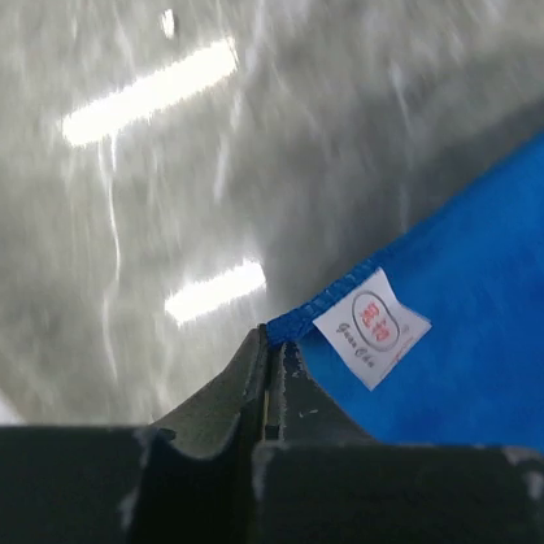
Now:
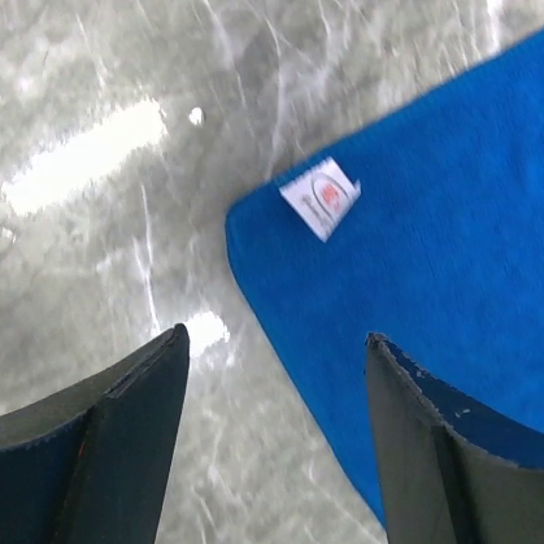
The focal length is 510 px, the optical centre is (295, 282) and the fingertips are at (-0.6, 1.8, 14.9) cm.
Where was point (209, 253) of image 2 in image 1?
[173, 172]
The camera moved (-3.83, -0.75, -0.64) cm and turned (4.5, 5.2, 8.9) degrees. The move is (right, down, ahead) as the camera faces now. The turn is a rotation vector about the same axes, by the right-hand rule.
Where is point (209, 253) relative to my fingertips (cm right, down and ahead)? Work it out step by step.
In image 1: (173, 172)
Lens distortion: small
With the camera's turn undone = (173, 172) rotated by (-4.5, -5.2, -8.9) degrees = (112, 235)
Shift in x = 112 - 209 = -97 px
Pixels from centre = 112 - 295 = -183 px
Depth = (focal length * move right - pixels from centre * move ahead) / shift = (510 * (-3.83) - (-183) * (-0.64)) / (-97) = (-1953.3 - 117.12) / (-97) = -2070.42 / (-97) = 21.3 cm
Right of the camera = (x - centre x) * depth / focal length = (209 - 295) * 21.3 / 510 = -3.6 cm
Down from the camera = (y - centre y) * depth / focal length = (253 - 282) * 21.3 / 510 = -1.2 cm
From the fingertips = (right, down, depth) - fingertips = (-3.6, -1.2, 21.3) - (-0.6, 1.8, 14.9) = (-3.0, -3.0, 6.4) cm
Between the fingers? no
